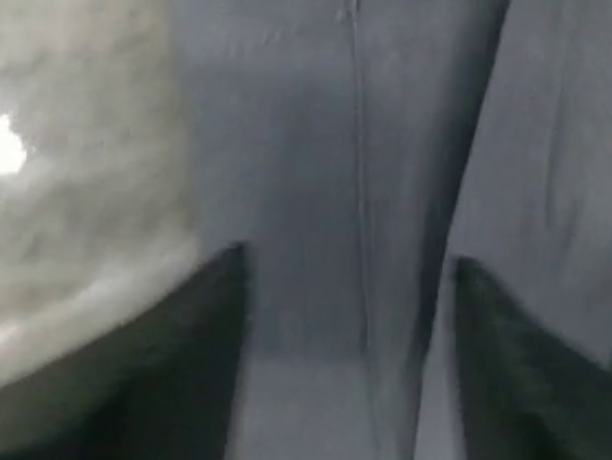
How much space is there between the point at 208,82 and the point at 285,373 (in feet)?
0.20

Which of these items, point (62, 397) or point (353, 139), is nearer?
point (62, 397)

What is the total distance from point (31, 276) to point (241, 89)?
0.175 ft

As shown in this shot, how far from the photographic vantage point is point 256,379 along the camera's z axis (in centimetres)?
18.0

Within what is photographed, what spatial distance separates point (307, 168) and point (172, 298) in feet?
0.15

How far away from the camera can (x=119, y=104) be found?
0.510 ft

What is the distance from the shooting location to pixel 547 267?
0.17 meters

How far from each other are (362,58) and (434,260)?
42mm

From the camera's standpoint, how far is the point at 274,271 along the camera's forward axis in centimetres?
16.7

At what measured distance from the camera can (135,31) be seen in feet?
0.49

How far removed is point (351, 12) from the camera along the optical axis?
14.9 centimetres

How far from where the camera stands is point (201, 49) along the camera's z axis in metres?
0.15

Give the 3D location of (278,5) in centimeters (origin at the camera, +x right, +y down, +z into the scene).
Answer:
(-0.5, -3.9, 15.0)

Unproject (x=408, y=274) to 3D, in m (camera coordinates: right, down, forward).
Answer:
(0.020, 0.008, 0.167)

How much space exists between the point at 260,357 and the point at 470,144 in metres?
0.06

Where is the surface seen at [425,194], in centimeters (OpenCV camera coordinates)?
(2.3, -0.7, 16.0)

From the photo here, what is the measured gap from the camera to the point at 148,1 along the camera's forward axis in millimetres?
148

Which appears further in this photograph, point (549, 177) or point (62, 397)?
point (549, 177)

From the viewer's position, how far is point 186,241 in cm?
16.8

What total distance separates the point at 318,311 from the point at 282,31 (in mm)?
55
